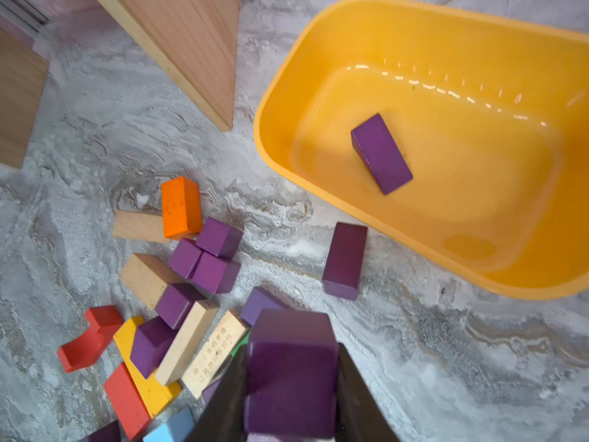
Range to the point at [411, 404]? Answer in mm. Format: JSON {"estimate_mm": 199}
How far apart are the point at [411, 404] and the point at [540, 62] in real space, point to point? Answer in mm. Format: JSON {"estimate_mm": 254}
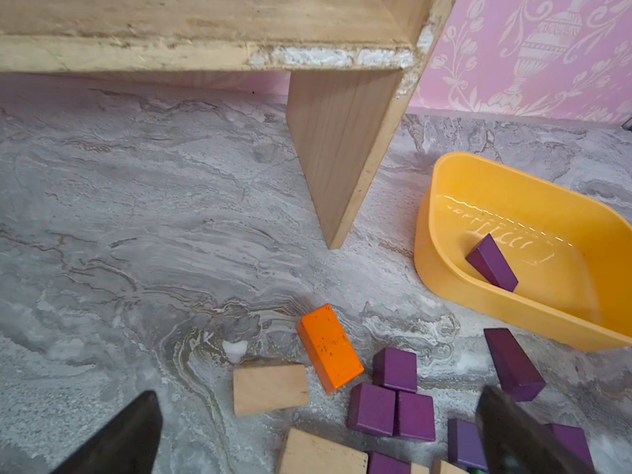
Range to the point at [445, 421]? Answer in mm. Format: JSON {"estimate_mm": 289}
How far apart are the point at [601, 378] and the point at [136, 278] in real space, point to point? Answer in mm. Format: JSON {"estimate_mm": 471}
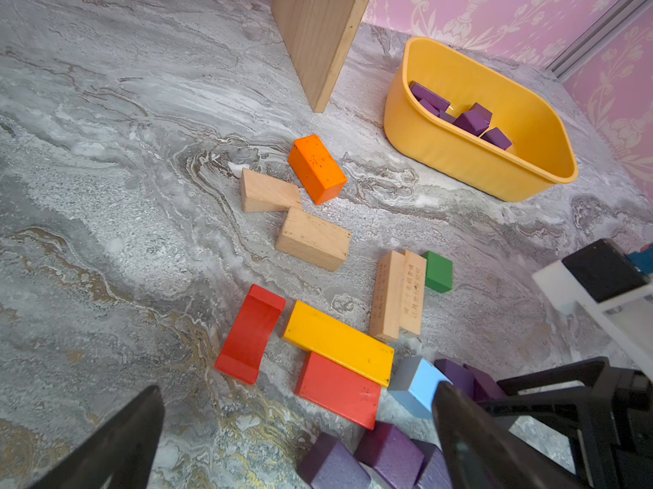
Range to the point at [336, 154]? Answer in mm. Format: JSON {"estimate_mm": 327}
How far apart are the point at [127, 85] and the point at [80, 136] in real space, point to point? Answer in mm. Format: JSON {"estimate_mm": 75}
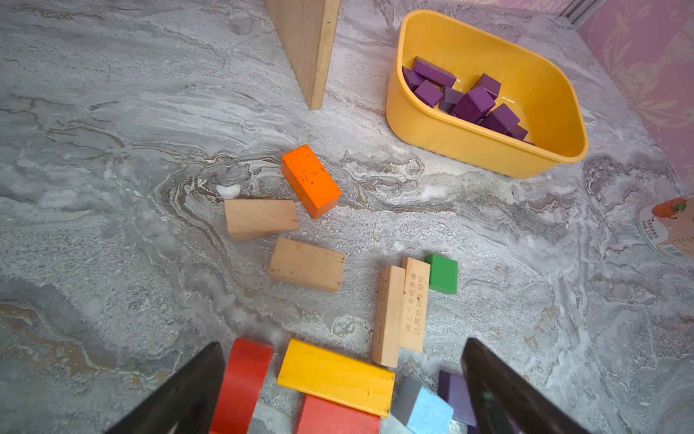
Range to the point at [87, 97]? Answer in mm. Format: JSON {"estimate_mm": 235}
How far apart are the point at [545, 48] and the point at [360, 352] in real space, point to point? Answer in mm. Format: JSON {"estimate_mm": 626}
